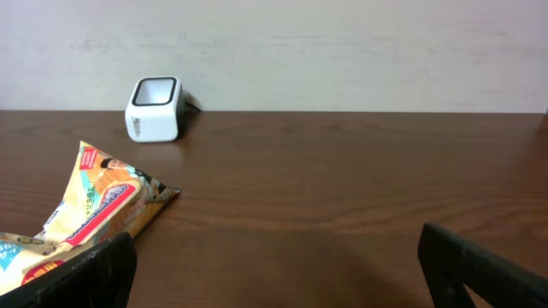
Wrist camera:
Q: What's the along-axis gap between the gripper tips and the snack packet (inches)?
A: 6.7in
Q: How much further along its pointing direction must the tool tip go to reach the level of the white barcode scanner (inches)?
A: 14.9in
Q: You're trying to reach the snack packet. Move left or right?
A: left
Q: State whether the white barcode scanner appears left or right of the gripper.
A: left
